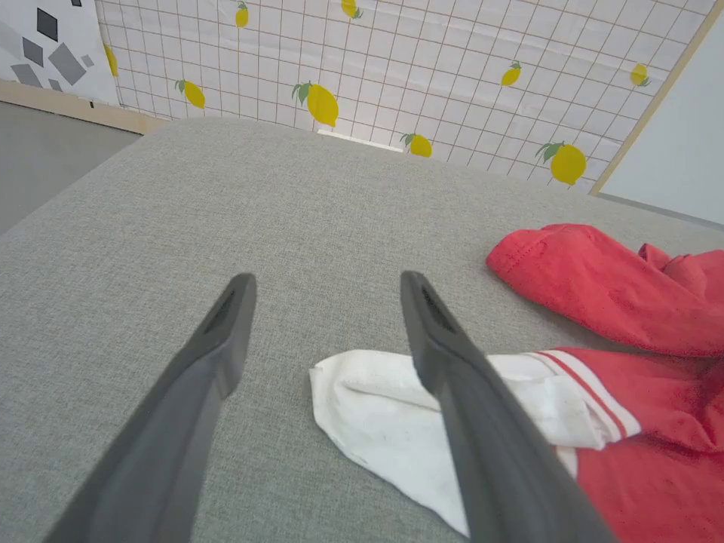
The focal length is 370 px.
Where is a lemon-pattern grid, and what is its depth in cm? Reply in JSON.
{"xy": [435, 59], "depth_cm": 75.8}
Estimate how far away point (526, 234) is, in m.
0.248
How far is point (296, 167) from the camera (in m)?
0.343
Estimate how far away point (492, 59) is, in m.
0.734
